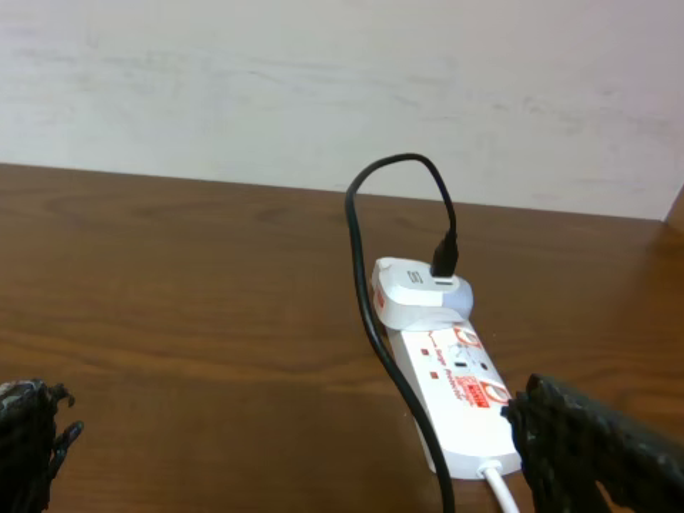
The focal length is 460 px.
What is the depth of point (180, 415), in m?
0.294
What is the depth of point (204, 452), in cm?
27.2
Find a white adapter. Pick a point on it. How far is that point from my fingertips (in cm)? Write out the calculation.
Where the fingertips would meet: at (275, 424), depth ≈ 9.5 cm
White adapter: at (421, 304), depth ≈ 33.9 cm
Forward = object depth - fingertip depth = 33.9 - 9.5 = 24.4 cm
Right of the fingertips ≈ 10.6 cm
Down from the fingertips ≈ 0.2 cm
Straight-line distance = √(forward² + right² + down²) = √(24.4² + 10.6² + 0.2²) = 26.6 cm
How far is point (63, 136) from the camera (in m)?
0.591
